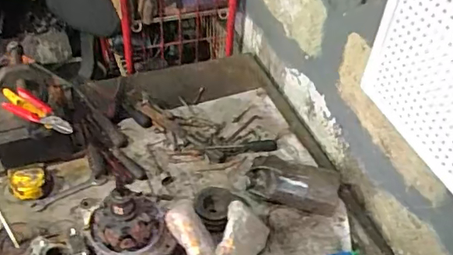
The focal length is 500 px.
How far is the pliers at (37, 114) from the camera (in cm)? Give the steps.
Edges: (2, 93), (73, 129)
Real size across the line of sight ≈ 16.5 cm
Size in the image = sqrt((73 - 2)^2 + (129 - 93)^2) = 80 px
Distance = focal length * real size / size in the image = 500 * 16.5 / 80 = 103.1 cm
